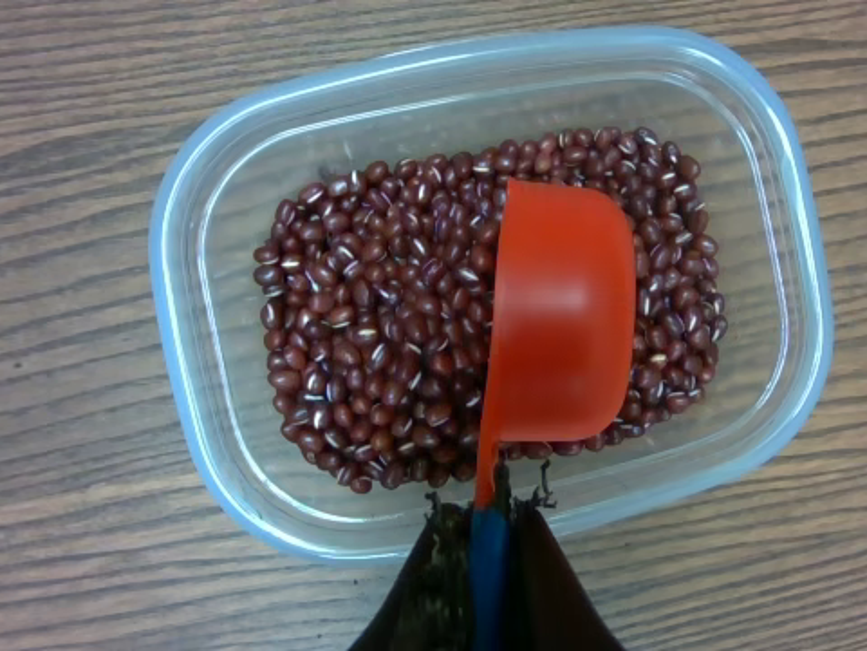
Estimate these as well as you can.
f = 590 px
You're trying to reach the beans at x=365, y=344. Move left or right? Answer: Left.
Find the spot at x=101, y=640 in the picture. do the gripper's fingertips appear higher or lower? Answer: Higher.
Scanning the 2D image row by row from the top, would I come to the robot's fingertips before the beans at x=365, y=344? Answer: No.
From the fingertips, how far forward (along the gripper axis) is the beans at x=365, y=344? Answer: 2.9 inches.
